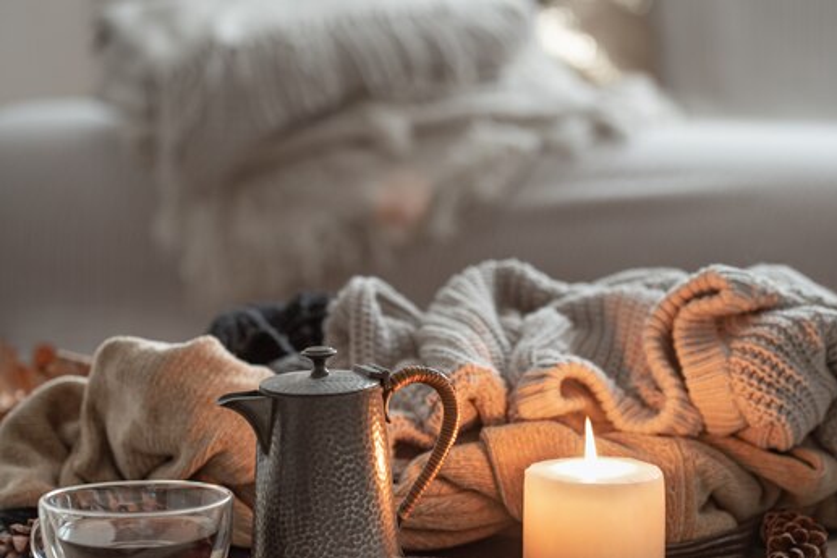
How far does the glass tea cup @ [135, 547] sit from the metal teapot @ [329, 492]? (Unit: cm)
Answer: 12.3cm or so.
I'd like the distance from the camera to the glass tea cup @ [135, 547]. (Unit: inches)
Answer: It's roughly 52.5in from the lens.
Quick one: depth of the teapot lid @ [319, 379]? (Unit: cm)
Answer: Somewhere near 139.5cm.
